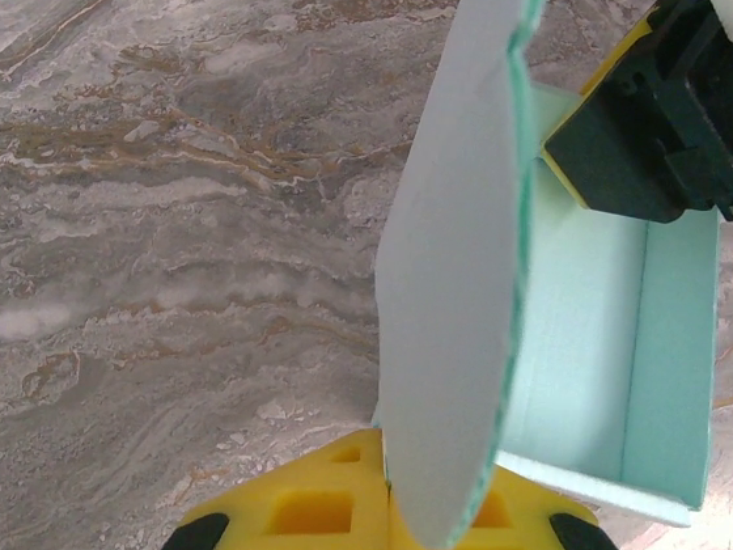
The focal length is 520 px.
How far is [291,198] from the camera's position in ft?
0.766

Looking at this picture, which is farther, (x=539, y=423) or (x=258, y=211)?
(x=258, y=211)

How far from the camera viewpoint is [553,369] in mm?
210

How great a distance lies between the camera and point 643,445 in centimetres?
19.1

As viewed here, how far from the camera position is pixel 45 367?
199 mm

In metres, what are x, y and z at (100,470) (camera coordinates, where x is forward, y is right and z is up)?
(0.187, -0.097, -0.071)

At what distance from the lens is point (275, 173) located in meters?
0.238

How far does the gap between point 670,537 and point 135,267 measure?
9.41 inches

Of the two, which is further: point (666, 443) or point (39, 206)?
point (39, 206)

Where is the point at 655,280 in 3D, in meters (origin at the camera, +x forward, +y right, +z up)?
(0.220, 0.126, -0.003)

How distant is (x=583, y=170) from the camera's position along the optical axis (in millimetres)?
199

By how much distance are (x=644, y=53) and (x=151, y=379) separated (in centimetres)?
20.5

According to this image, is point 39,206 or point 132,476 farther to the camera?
point 39,206

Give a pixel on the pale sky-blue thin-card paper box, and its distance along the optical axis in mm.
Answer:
(584,350), 214 mm

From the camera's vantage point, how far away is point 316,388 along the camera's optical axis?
204 millimetres

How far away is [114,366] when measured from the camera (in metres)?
0.201

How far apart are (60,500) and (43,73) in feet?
0.633
